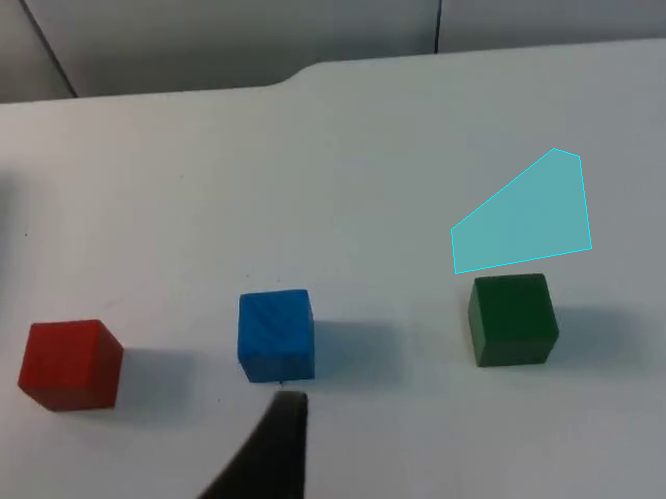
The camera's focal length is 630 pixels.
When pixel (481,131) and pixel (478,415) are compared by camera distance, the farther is pixel (481,131).
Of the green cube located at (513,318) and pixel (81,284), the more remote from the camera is pixel (81,284).
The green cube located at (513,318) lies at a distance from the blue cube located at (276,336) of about 6.3 inches.
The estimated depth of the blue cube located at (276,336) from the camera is 17.1 inches.
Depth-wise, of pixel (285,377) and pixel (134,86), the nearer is pixel (285,377).
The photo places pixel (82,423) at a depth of 18.3 inches.
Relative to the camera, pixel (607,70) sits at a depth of 24.3 inches.
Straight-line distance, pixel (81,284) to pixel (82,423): 4.8 inches.
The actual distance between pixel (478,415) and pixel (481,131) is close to 10.7 inches.
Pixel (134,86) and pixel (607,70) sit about 19.4 inches from each other.
